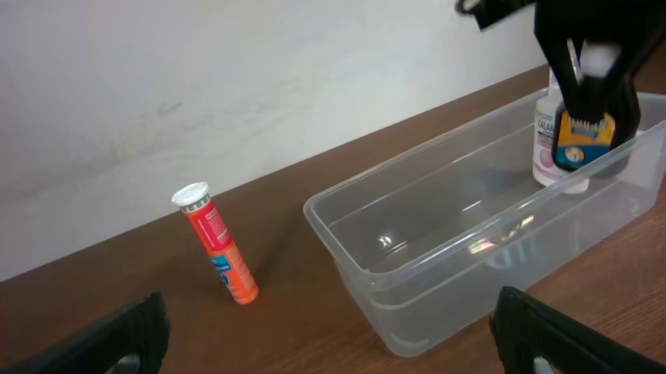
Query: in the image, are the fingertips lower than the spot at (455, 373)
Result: No.
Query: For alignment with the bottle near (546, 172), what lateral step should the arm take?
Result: 9.3 inches to the right, more or less.
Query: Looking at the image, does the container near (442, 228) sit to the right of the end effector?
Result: Yes.
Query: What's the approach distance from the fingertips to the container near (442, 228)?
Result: Estimated 9.5 inches.
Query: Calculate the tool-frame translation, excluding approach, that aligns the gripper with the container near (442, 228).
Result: The gripper should go 4.7 inches to the right and 5.1 inches down.
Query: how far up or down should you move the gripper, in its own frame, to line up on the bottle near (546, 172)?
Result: In the tool frame, the vertical correction needed to align with the bottle near (546, 172) is 3.0 inches down.
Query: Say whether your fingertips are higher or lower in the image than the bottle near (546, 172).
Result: The fingertips are lower in the image.
